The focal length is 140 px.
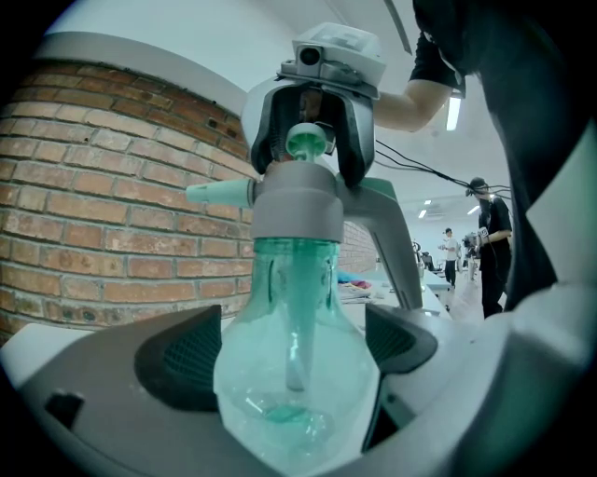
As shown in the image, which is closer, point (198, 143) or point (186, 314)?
point (186, 314)

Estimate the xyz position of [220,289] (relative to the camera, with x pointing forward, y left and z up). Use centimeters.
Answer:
(36.4, 21.8, -14.8)

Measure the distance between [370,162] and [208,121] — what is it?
1.760 feet

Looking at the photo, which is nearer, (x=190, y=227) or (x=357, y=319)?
(x=190, y=227)

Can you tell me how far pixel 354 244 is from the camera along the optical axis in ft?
4.38

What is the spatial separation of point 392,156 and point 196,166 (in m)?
2.54

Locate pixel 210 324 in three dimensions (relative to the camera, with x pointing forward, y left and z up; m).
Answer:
(0.065, 0.049, -0.049)

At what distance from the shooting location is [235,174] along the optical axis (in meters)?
0.42

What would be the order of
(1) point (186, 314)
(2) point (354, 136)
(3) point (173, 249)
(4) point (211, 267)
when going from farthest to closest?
1. (4) point (211, 267)
2. (3) point (173, 249)
3. (2) point (354, 136)
4. (1) point (186, 314)

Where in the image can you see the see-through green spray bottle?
(293,373)

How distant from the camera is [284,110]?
105mm

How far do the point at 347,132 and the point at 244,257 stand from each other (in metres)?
0.43

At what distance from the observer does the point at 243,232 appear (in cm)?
44.1

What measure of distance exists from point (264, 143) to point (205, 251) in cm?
35.9

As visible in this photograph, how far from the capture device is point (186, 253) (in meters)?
0.30

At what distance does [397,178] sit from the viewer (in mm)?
2182

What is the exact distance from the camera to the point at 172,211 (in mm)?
279

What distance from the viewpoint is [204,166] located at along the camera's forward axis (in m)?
0.34
